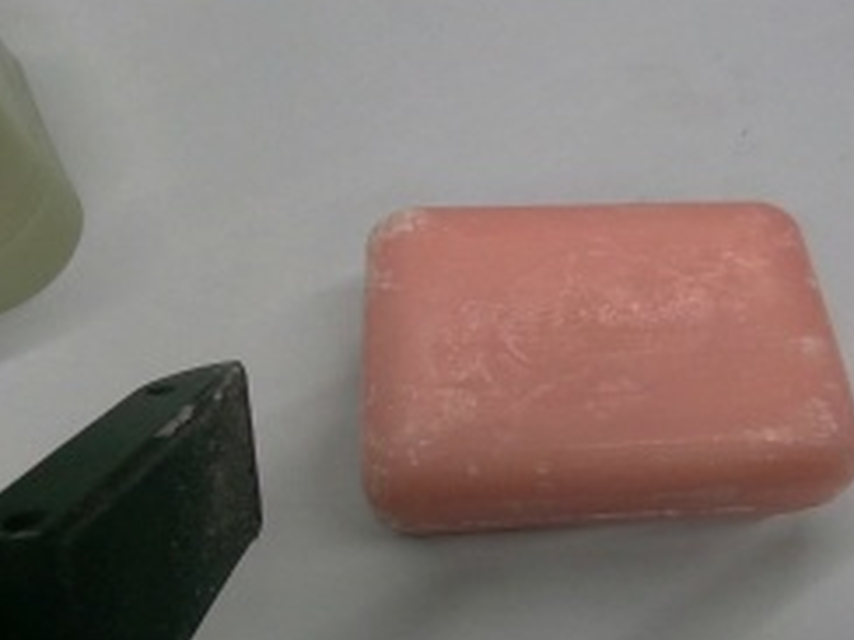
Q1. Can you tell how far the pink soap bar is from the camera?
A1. 115 mm

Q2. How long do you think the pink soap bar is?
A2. 74 mm

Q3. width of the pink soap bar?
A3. 52 mm

